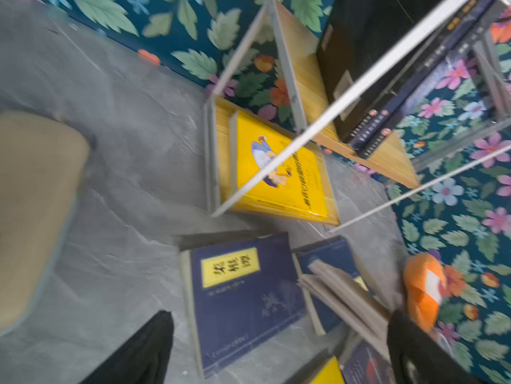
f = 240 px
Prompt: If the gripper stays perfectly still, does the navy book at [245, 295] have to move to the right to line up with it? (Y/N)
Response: Y.

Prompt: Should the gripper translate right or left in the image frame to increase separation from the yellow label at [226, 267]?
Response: right

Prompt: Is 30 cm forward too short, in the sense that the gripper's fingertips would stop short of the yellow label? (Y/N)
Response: N.

